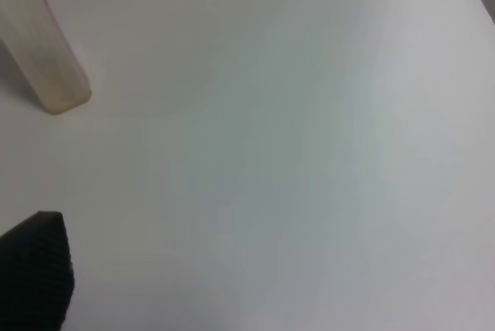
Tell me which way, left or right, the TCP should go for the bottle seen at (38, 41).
left
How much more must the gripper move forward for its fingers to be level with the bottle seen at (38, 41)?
about 34.3 cm
